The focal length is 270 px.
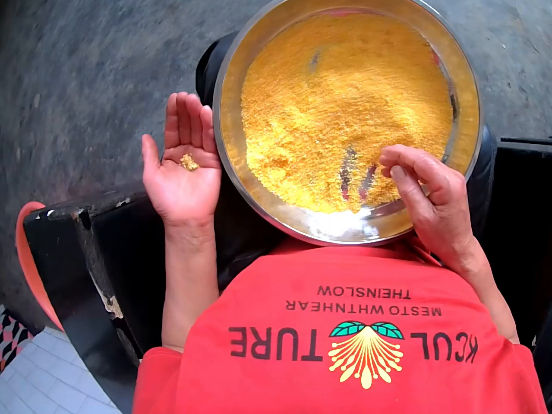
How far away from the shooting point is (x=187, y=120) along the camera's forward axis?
0.253 meters

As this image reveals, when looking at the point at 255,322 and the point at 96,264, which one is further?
the point at 96,264

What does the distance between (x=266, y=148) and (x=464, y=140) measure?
22.9cm

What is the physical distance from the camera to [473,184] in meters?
0.307

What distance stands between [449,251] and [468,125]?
0.496ft

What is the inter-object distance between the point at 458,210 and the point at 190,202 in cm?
25.6

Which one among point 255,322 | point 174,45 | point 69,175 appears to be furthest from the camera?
point 69,175

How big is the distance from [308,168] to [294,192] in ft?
0.103

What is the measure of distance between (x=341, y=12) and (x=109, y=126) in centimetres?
90.3

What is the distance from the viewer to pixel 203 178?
27.0cm

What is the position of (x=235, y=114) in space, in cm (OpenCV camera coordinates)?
(-4.4, -9.7, 26.7)

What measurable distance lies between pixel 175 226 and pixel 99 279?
12.8 centimetres

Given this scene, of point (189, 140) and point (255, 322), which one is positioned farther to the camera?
point (189, 140)

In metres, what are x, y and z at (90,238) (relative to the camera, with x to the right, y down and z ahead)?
(-0.222, 0.038, 0.259)

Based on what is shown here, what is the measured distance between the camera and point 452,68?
21.9cm

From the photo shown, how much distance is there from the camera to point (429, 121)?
25.5 centimetres

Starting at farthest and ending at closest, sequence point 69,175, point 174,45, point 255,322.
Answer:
point 69,175, point 174,45, point 255,322

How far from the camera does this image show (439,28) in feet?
0.641

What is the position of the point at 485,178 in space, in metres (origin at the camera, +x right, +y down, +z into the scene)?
(0.321, -0.043, 0.315)

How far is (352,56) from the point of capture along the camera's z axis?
0.803 ft

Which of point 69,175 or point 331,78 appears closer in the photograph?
point 331,78

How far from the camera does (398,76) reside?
0.804ft

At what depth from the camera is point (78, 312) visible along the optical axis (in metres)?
1.423
